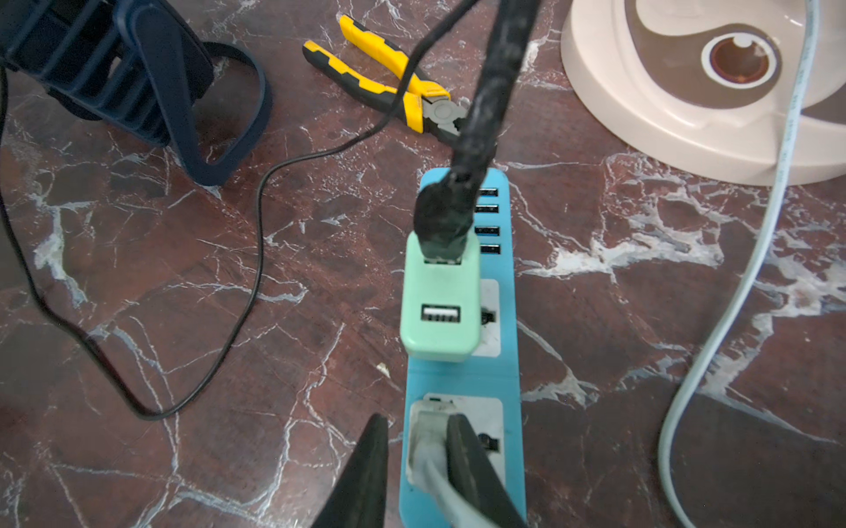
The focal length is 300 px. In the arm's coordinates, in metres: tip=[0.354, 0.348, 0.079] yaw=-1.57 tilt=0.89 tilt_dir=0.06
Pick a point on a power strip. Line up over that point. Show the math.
Power strip: at (461, 379)
Going straight down, the gripper lands at: (417, 429)
Offset right in the picture: about 0.017 m
Offset up in the picture: about 0.016 m
Picture right, in the arm's axes = (cos(yaw), sin(yaw)) = (cos(-1.57), sin(-1.57)) = (0.001, -1.000)
Picture up, in the arm's axes = (-sin(yaw), cos(yaw)) = (1.000, 0.001)
Move = offset right * picture right + offset up * picture up = 0.017 * (0.001, -1.000) + 0.016 * (1.000, 0.001) = (0.016, -0.017) m
Goal = tip + move = (0.354, 0.348) + (0.016, -0.017) = (0.370, 0.331) m
Distance to move = sqrt(0.016^2 + (-0.017)^2) = 0.023 m
Lined up already (within 0.02 m)? 0.023 >= 0.02, so no
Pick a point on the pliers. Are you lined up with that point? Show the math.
Pliers: at (413, 109)
Going straight down, the gripper lands at: (417, 429)
Offset right in the picture: about -0.006 m
Offset up in the picture: about 0.179 m
Picture right, in the arm's axes = (cos(yaw), sin(yaw)) = (cos(-1.57), sin(-1.57)) = (0.001, -1.000)
Picture up, in the arm's axes = (-sin(yaw), cos(yaw)) = (1.000, 0.001)
Move = offset right * picture right + offset up * picture up = -0.006 * (0.001, -1.000) + 0.179 * (1.000, 0.001) = (0.179, 0.006) m
Goal = tip + move = (0.354, 0.348) + (0.179, 0.006) = (0.533, 0.354) m
Distance to move = sqrt(0.179^2 + 0.006^2) = 0.179 m
Lined up (within 0.02 m)? 0.179 >= 0.02, so no
